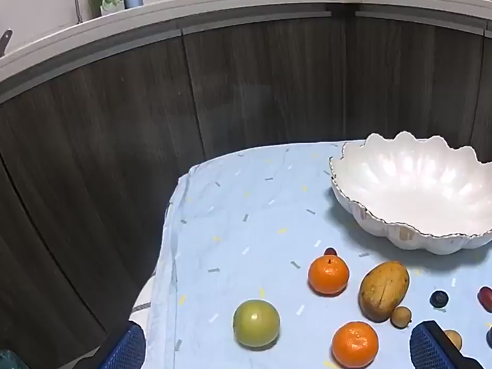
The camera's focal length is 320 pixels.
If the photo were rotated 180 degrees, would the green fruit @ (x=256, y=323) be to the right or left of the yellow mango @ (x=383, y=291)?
Right.
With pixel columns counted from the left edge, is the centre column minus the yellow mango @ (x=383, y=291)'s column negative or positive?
Negative.
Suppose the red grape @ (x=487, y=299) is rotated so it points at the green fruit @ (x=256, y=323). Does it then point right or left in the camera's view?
Left.
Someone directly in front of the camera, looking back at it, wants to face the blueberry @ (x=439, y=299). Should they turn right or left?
Left.
